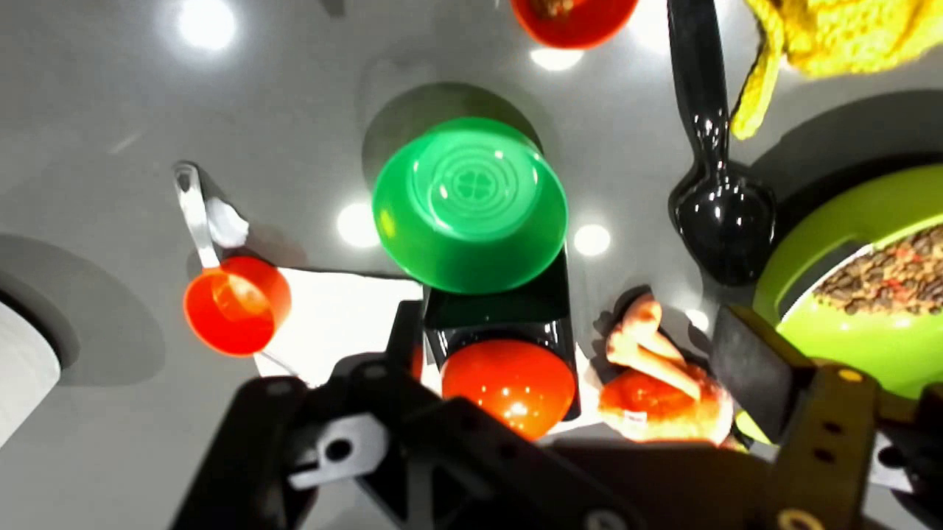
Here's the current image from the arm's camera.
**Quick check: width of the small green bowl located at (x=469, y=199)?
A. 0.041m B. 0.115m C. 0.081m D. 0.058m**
B.

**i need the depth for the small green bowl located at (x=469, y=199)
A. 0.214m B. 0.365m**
B.

